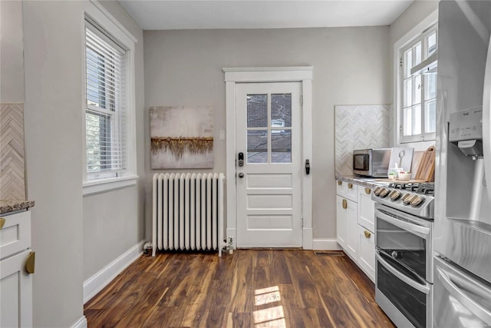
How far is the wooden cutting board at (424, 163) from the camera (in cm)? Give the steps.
Edges: (430, 146), (426, 181)
Actual span ≈ 28.9 cm
Span in the image = √((430 − 426)² + (181 − 146)²) = 35 px
Focal length ≈ 290 px
Distance = focal length × actual span ÷ span in the image = 290 × 28.9 ÷ 35 = 239.5 cm
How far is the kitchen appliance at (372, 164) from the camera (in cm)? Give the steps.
Edges: (352, 163), (389, 163)
Actual span ≈ 35.7 cm
Span in the image = 389 − 352 = 37 px
Distance = focal length × actual span ÷ span in the image = 290 × 35.7 ÷ 37 = 279.8 cm
